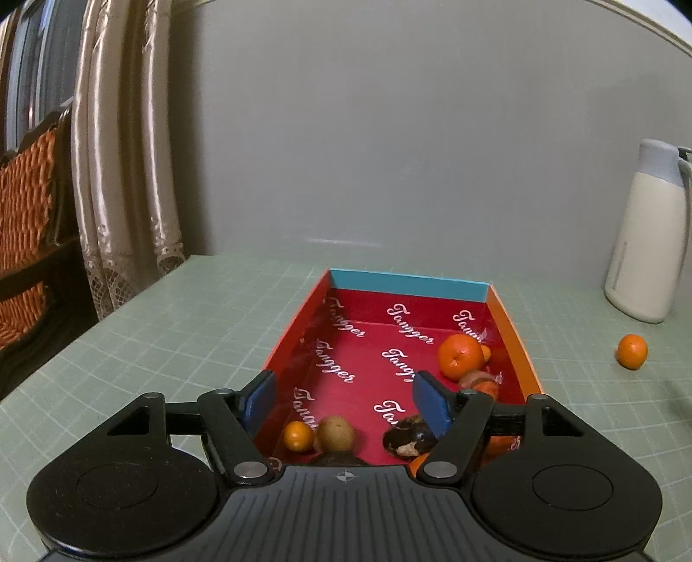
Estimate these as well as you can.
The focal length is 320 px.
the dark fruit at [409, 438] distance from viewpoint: 6.5 in.
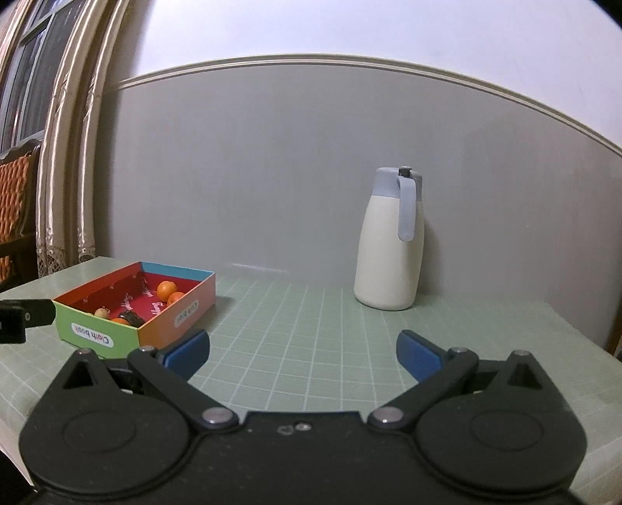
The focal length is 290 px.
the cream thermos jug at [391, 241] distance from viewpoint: 19.2 in.
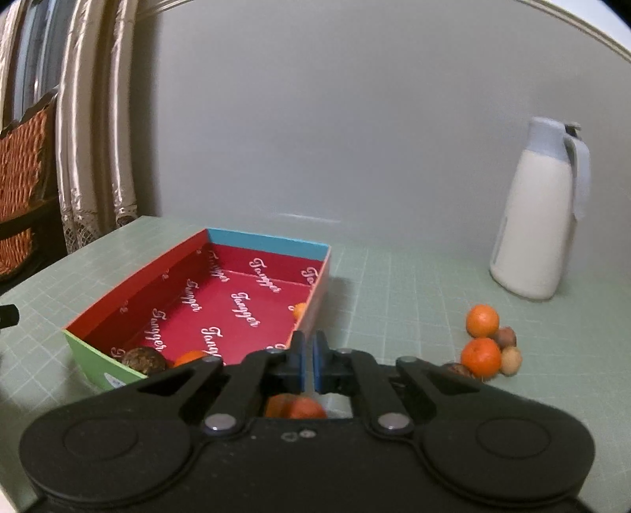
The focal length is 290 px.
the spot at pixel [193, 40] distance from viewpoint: 17.2 in.
